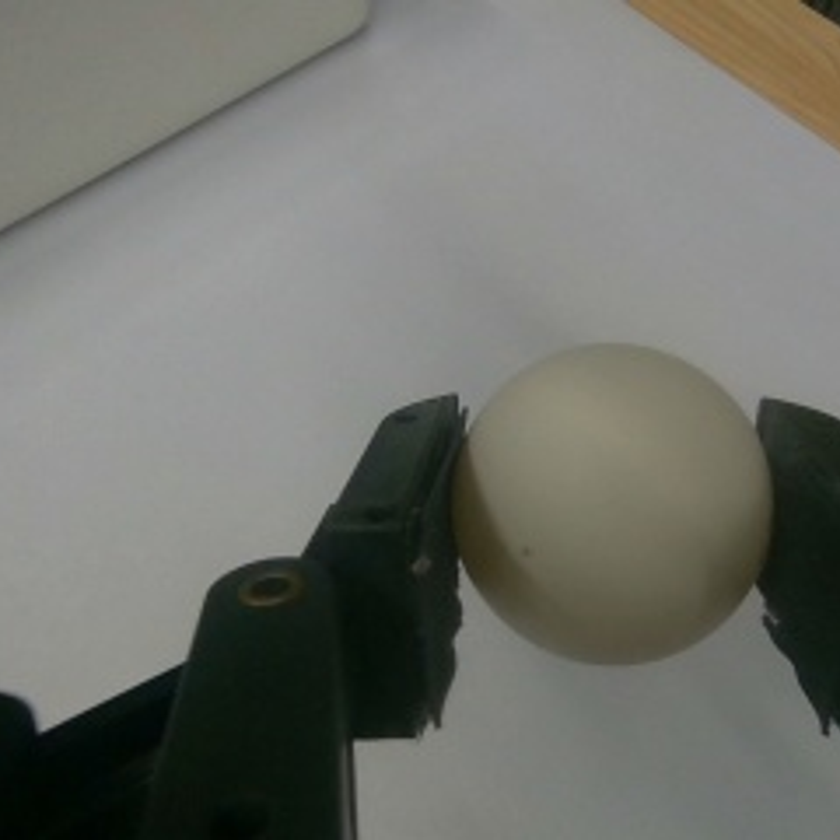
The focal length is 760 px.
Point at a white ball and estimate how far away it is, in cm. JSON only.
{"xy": [610, 470], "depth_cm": 8.5}
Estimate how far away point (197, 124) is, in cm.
32.3
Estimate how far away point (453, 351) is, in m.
0.282
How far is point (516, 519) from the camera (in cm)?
8.7
